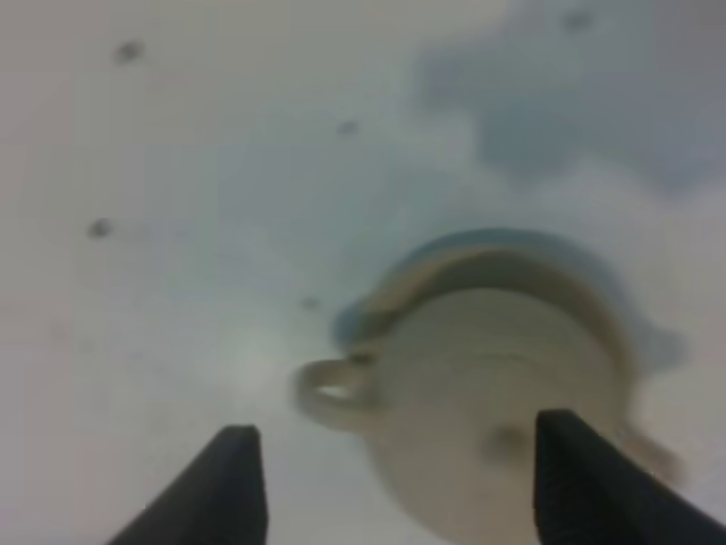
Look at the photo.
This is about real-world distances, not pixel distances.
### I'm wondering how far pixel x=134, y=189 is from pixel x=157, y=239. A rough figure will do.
Around 2 cm.

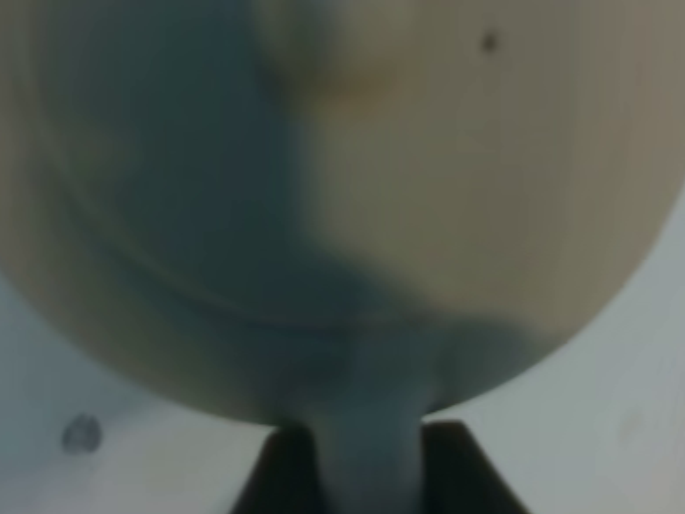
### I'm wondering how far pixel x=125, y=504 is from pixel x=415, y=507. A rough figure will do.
Around 11 cm.

